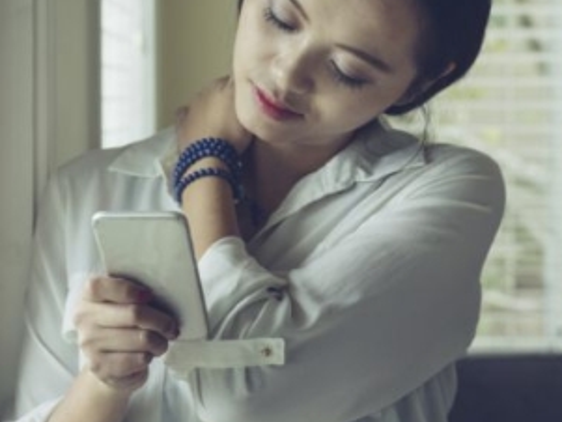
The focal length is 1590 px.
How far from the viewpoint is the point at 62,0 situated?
1.83m

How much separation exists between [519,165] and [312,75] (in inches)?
86.8

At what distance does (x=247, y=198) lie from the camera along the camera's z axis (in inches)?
58.0

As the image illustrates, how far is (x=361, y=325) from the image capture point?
1.29 m

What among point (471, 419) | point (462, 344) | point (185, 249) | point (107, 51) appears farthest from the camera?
point (471, 419)

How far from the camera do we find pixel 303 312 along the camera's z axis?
4.22 feet

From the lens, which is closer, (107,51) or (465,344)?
(465,344)

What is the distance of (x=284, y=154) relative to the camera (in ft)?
4.94

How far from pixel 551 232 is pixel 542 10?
492 millimetres

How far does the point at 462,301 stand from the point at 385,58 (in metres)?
0.22

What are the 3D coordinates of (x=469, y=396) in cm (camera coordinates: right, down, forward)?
(38, 38, 324)

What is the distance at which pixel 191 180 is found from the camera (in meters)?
1.42

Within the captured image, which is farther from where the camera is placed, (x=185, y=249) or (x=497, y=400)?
(x=497, y=400)

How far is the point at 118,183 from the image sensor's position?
148 cm

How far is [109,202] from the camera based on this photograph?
1469mm

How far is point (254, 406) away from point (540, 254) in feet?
7.70

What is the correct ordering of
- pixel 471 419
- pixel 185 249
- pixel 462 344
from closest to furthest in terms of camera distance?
pixel 185 249 < pixel 462 344 < pixel 471 419

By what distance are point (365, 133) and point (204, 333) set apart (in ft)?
1.20

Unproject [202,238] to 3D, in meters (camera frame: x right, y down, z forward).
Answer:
(-0.07, 0.02, 1.36)

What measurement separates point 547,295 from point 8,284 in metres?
2.06

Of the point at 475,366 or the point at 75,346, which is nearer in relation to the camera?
the point at 75,346

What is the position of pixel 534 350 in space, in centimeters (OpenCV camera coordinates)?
(56, 31, 353)

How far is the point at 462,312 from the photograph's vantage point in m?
1.38
